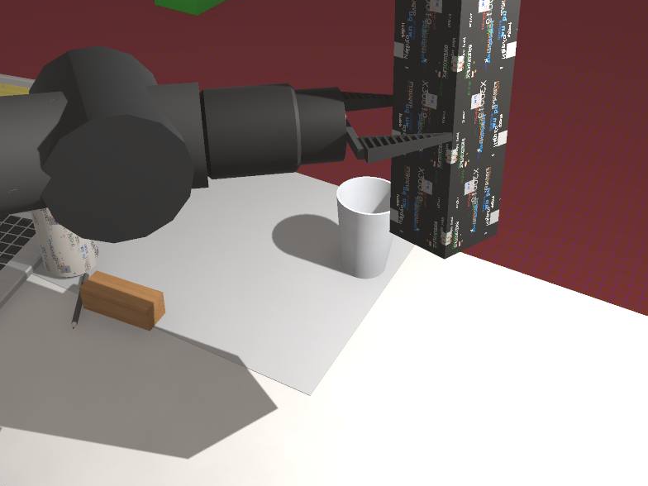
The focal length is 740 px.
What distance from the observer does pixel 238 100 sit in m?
0.531

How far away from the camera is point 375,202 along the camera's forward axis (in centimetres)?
97.5

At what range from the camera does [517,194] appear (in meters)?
2.798

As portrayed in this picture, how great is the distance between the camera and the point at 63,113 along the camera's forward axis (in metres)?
0.491

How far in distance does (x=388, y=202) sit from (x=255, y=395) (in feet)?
1.017

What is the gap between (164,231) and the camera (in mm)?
1038

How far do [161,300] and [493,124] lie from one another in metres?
0.486

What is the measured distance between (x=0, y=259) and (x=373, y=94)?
58.6 cm

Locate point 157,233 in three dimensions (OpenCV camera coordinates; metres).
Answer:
(-0.233, -0.013, 1.033)

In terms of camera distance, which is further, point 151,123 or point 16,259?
point 16,259

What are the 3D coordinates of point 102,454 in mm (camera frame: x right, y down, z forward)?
(-225, 214, 749)

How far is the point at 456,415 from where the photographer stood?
0.806 metres

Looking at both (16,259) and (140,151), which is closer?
(140,151)

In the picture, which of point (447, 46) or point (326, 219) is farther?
point (326, 219)

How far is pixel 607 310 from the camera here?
0.948 metres

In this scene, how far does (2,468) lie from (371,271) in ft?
1.586

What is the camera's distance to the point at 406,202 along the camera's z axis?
1.991ft
